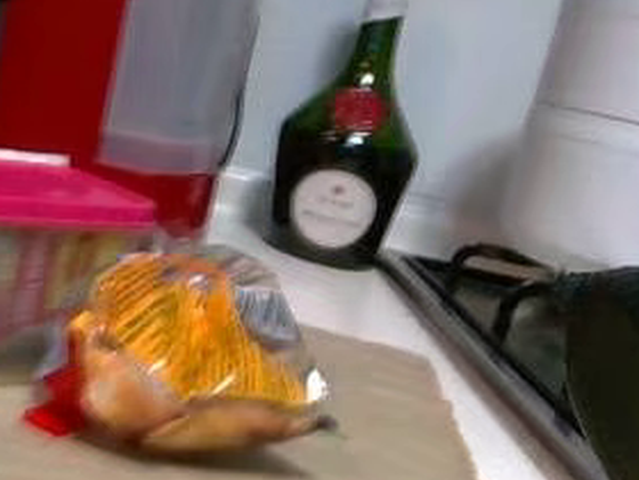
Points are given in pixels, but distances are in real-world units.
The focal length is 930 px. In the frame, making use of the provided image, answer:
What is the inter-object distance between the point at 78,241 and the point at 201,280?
4.4cm

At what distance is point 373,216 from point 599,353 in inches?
21.66

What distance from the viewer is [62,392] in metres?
0.273

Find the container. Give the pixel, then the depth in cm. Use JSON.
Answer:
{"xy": [7, 252], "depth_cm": 27.6}

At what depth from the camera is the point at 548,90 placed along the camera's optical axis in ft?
1.971

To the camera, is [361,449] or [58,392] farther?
[361,449]

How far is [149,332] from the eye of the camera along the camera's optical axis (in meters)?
0.265

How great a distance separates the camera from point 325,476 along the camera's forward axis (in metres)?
0.293

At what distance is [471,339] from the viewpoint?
1.647 feet

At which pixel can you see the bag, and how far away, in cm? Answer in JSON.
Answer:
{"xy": [179, 353], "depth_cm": 26.5}

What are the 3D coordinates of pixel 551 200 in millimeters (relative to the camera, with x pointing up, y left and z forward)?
(24, -138, 581)

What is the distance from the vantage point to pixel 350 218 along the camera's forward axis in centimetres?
64.2

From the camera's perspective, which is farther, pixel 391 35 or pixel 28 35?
pixel 391 35

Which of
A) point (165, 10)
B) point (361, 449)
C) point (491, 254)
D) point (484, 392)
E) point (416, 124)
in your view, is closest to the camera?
point (361, 449)

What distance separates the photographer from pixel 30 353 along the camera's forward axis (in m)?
0.292

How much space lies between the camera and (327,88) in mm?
659

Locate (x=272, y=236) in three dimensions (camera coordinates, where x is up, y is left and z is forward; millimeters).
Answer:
(2, 36, 667)

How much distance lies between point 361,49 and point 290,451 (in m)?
0.411

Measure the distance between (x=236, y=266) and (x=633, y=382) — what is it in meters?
0.238
